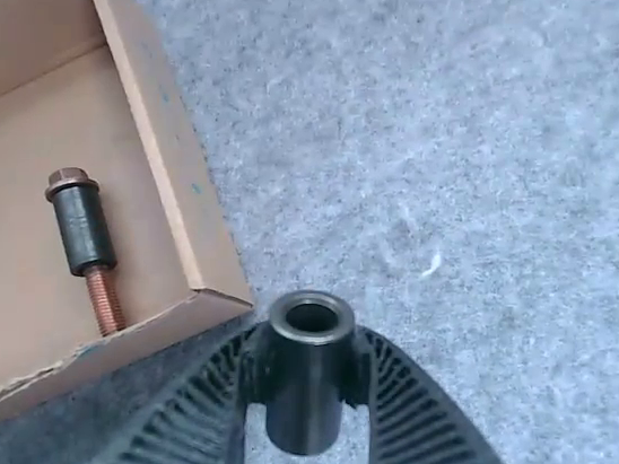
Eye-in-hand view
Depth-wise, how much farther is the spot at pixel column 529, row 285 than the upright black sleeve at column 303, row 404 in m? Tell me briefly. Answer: Roughly 0.073 meters.
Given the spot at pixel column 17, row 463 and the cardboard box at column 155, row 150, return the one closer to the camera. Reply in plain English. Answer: The cardboard box at column 155, row 150, by the look of it.
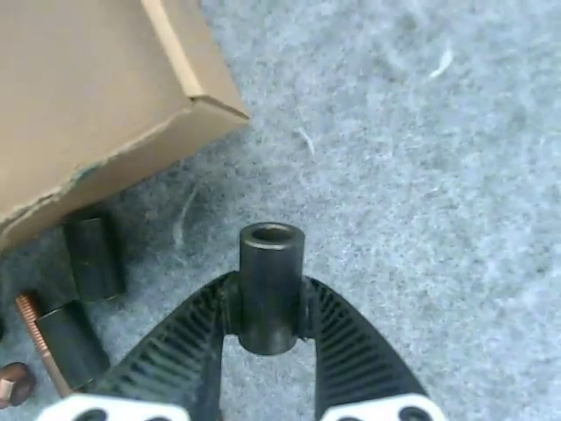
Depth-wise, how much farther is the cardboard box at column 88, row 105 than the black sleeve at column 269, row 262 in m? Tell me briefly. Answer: Roughly 0.055 meters.
